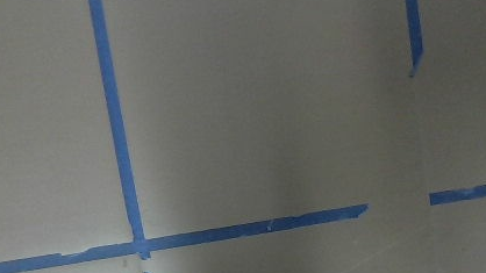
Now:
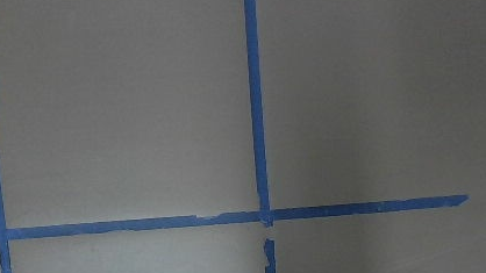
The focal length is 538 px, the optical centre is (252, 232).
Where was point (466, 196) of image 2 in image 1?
[366, 206]
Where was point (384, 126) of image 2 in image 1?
[265, 134]
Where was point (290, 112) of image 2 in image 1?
[156, 127]
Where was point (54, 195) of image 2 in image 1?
out of view
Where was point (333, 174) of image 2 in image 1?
[213, 194]
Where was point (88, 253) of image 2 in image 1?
out of view
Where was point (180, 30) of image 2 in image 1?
[20, 44]
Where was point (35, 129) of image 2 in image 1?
out of view
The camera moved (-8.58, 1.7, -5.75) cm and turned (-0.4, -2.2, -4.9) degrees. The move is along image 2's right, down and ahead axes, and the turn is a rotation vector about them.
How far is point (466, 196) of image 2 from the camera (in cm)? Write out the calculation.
Match in image 1: (366, 206)
Lens distortion: small
Without the rotation = (366, 206) rotated by (0.4, 2.2, 4.9) degrees = (390, 213)
Disparity in x = 390 - 466 = -76 px
Pixels from centre = 390 - 252 = 138 px
Depth = (focal length * move right - pixels from centre * move ahead) / disparity = (538 * (-8.58) - 138 * (-5.75)) / (-76) = (-4616.04 - (-793.5)) / (-76) = -3822.54 / (-76) = 50.3 cm
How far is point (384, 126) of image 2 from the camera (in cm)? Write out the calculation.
Match in image 1: (265, 134)
Lens distortion: small
Without the rotation = (265, 134) rotated by (0.4, 2.2, 4.9) degrees = (294, 132)
Disparity in x = 294 - 384 = -90 px
Pixels from centre = 294 - 252 = 42 px
Depth = (focal length * move right - pixels from centre * move ahead) / disparity = (538 * (-8.58) - 42 * (-5.75)) / (-90) = (-4616.04 - (-241.5)) / (-90) = -4374.54 / (-90) = 48.6 cm
